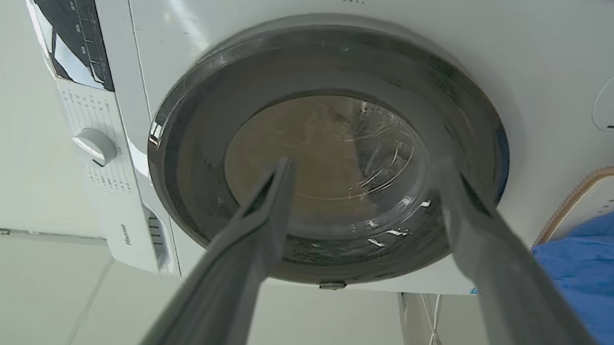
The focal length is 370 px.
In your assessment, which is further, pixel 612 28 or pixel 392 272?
pixel 392 272

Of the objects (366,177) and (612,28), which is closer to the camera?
(612,28)

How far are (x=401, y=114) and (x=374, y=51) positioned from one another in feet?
0.354

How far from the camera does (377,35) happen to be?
0.354m

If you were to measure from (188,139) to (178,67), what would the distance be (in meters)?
0.086

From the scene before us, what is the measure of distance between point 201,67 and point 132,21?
4.21 inches

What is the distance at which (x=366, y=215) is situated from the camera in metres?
0.651

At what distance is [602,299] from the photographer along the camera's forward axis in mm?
424

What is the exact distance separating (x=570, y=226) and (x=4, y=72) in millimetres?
1764

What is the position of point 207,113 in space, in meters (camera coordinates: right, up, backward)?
(-0.115, 0.069, -0.443)

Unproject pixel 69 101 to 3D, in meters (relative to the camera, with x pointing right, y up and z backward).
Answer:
(-0.311, 0.095, -0.520)

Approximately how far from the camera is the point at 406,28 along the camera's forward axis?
1.289 feet

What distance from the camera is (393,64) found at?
1.226 feet

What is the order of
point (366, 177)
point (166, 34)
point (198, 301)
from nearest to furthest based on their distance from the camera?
point (198, 301) → point (166, 34) → point (366, 177)

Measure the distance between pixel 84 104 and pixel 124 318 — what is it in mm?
1454

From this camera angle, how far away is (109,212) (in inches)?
26.15

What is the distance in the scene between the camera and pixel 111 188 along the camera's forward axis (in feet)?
2.043

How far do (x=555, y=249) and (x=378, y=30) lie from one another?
40.3 cm

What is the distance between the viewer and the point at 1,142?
1.637m

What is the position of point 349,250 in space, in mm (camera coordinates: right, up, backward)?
(75, -138, -658)

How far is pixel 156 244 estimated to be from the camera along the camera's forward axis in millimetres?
703

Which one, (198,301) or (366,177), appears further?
(366,177)

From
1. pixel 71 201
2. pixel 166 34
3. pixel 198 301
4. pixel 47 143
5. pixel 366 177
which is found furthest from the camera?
pixel 71 201
